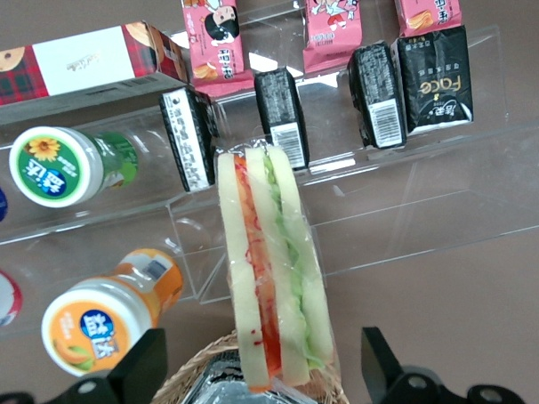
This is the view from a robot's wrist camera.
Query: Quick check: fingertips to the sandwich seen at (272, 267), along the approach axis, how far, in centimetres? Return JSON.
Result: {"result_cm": 3.6}
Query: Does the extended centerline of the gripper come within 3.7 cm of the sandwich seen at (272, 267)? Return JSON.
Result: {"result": true}
